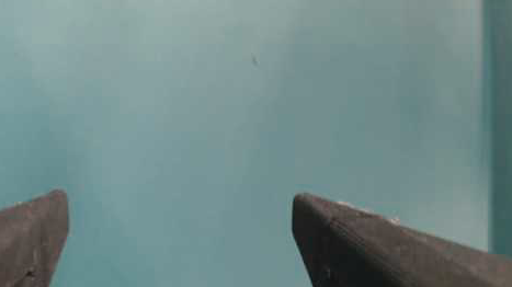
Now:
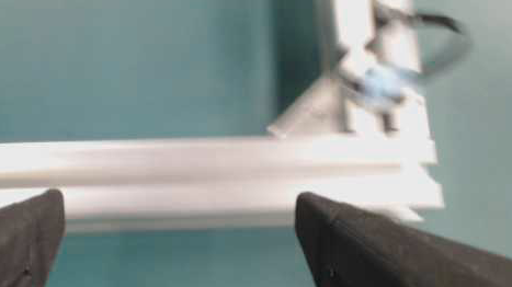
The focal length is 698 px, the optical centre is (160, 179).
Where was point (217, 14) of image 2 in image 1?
hidden
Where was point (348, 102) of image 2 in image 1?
out of view
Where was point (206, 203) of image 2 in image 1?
out of view
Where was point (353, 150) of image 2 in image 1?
out of view
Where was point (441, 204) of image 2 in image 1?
out of view
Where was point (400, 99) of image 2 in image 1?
out of view
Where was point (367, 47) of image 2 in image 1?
out of view
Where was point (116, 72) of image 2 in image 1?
out of view
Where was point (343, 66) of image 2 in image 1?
out of view
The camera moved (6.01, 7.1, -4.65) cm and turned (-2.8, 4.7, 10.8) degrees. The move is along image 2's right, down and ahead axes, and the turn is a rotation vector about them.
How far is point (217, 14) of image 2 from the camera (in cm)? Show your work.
Same point in image 1: hidden, so can't triangulate
Depth by eye ≈ 32.1 cm
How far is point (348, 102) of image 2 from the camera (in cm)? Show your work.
Same point in image 1: out of view, so can't triangulate
Depth by eye ≈ 27.7 cm
